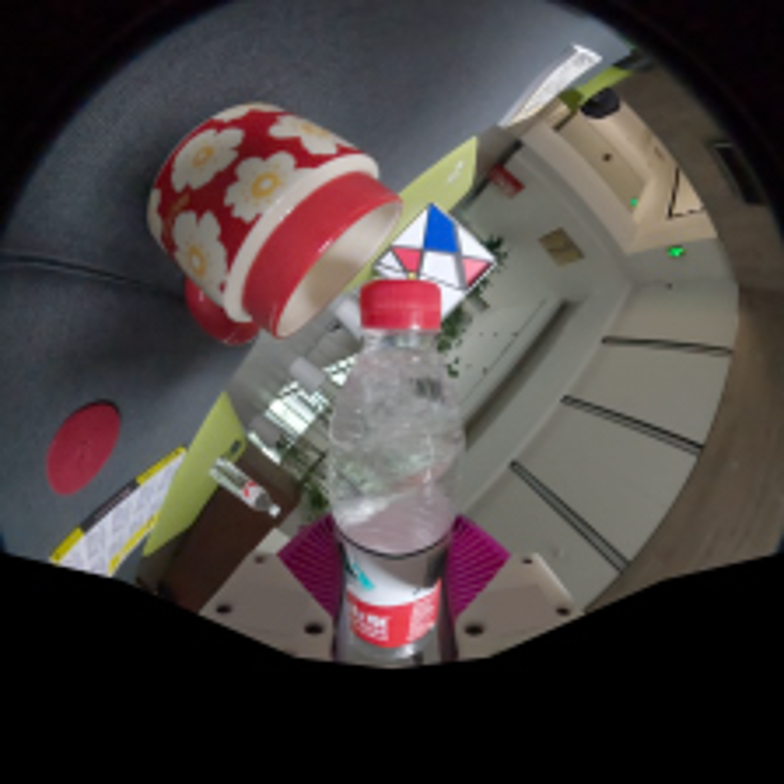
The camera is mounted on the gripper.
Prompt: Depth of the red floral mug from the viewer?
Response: 7.4 centimetres

